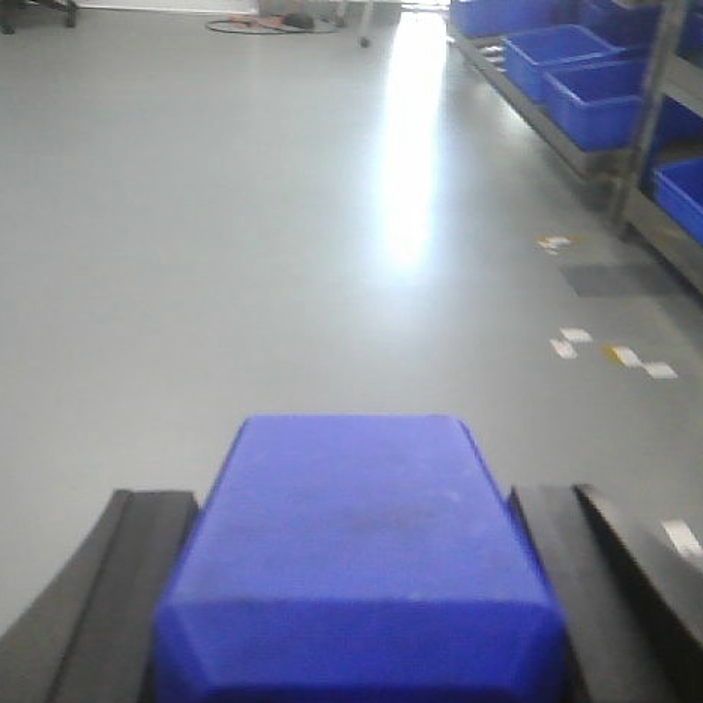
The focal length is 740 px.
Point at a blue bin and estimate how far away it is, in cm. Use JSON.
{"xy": [358, 579], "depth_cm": 8.2}
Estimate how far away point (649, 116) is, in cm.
216.0
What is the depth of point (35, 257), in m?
2.066
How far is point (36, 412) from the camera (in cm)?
159.3
